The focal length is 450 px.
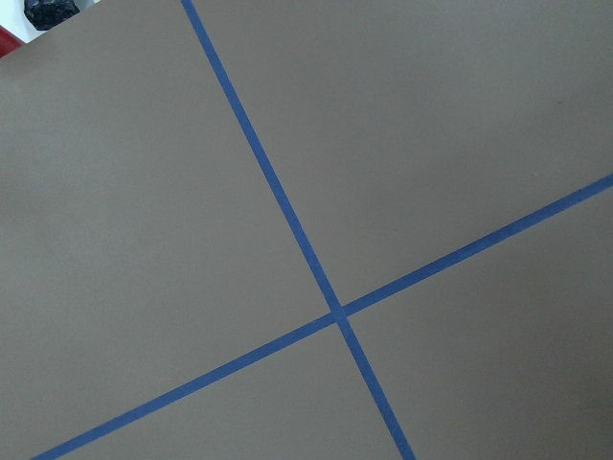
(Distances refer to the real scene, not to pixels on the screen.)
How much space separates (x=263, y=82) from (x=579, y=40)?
0.290 meters

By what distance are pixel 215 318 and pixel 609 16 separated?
44.8cm

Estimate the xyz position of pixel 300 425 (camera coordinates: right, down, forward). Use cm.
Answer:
(-0.6, 16.9, 39.0)

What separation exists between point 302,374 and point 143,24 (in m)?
0.382

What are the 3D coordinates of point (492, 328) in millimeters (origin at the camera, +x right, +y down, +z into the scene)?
(158, 81, 378)

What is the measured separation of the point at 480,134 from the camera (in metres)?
0.399

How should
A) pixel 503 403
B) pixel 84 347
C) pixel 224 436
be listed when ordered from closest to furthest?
pixel 503 403
pixel 224 436
pixel 84 347

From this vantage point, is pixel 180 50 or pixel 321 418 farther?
pixel 180 50

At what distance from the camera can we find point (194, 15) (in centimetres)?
45.1

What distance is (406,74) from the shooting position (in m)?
0.414

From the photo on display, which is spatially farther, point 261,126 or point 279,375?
point 261,126

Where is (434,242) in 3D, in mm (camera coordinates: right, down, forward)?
(112, 9, 393)

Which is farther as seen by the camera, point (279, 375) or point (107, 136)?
point (107, 136)

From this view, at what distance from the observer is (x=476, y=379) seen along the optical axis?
376 millimetres

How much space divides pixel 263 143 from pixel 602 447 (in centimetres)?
38.7

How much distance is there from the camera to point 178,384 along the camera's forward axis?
16.09 inches

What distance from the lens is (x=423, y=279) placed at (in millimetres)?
391

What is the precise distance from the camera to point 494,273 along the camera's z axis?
38.3 centimetres

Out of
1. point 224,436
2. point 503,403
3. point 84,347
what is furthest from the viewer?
point 84,347

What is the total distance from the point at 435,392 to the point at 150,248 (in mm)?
289

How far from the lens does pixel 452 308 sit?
38.5cm

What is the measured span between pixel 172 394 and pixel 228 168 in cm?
21.6

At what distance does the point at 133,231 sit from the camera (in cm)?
43.2
